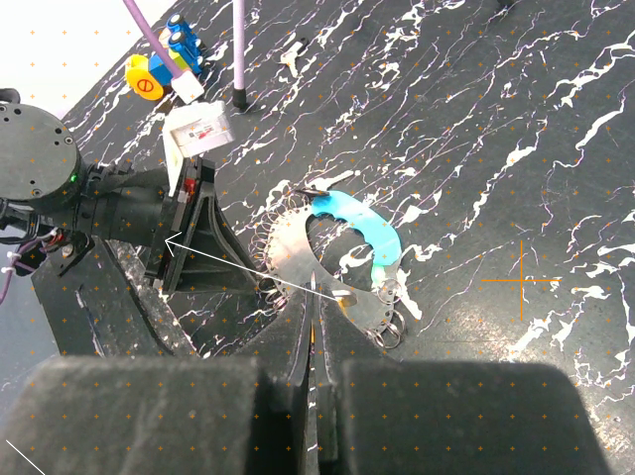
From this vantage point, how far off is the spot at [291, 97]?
0.51 meters

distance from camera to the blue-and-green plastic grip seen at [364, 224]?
0.38 meters

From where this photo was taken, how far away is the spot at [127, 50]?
0.75 meters

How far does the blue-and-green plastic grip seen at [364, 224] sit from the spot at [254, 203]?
0.15 meters

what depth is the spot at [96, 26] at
0.72 meters

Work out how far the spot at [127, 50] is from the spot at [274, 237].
0.59 meters

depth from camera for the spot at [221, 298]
0.42 meters

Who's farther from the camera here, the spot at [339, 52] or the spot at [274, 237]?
the spot at [339, 52]

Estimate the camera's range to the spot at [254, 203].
0.46 meters

